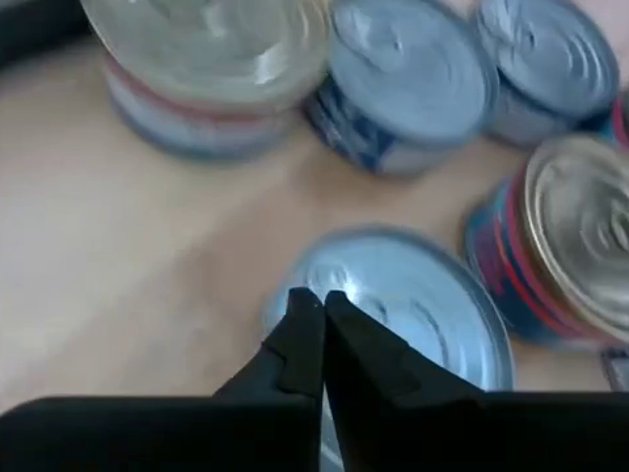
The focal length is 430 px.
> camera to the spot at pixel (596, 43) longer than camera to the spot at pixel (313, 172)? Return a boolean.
true
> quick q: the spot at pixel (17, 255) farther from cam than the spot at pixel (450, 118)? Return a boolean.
false
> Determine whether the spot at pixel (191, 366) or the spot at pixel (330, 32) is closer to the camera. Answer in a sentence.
It's the spot at pixel (191, 366).
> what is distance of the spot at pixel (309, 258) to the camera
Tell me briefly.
Depth: 14.9 cm.
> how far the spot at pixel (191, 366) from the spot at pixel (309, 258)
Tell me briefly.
About 5.6 cm, straight-line.
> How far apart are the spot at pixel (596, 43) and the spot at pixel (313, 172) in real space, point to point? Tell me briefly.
~18.3 cm
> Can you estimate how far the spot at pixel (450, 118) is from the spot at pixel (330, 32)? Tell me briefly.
Roughly 6.4 cm in a straight line.
